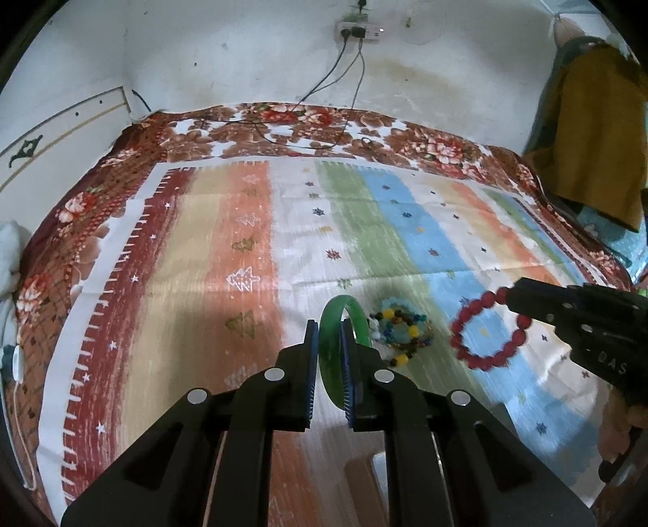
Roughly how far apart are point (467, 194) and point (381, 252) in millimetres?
499

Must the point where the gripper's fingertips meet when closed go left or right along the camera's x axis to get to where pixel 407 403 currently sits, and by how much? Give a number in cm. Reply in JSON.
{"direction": "right", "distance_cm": 2.4}

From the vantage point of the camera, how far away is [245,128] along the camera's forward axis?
704 millimetres

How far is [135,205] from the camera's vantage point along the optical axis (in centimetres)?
38.5

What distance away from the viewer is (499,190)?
32.55 inches

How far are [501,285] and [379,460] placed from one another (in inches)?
16.09

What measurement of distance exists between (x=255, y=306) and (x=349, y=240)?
0.645 feet

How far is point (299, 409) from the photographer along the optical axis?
0.222 feet

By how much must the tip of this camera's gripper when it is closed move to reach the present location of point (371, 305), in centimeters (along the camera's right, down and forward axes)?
(5.7, 1.4, 19.1)

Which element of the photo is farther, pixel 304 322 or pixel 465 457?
pixel 304 322

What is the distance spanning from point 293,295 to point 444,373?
0.700 ft

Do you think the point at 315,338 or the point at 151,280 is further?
the point at 151,280

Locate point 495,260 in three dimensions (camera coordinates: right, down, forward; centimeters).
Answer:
(35.7, -1.5, 44.6)

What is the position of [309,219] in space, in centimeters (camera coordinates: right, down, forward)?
(-3.3, -8.6, 43.3)

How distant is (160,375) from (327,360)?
20.4 centimetres

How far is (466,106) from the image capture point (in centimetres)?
89.7

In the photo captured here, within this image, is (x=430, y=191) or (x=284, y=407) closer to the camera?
(x=284, y=407)

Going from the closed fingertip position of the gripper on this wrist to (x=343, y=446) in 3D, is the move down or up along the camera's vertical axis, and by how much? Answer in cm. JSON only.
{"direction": "down", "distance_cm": 13.0}

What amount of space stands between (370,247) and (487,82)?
1.213 m

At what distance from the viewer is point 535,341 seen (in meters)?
0.303

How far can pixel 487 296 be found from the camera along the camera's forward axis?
0.162m

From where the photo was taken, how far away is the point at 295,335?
27.0 cm

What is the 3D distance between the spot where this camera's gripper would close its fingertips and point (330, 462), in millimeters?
146

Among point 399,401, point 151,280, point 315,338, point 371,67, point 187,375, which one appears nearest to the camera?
point 399,401

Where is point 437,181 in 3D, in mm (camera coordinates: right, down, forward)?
(344, -273, 700)

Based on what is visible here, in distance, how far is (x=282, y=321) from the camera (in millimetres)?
281

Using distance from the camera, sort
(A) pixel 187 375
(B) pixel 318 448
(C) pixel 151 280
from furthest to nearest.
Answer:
(C) pixel 151 280 > (A) pixel 187 375 > (B) pixel 318 448
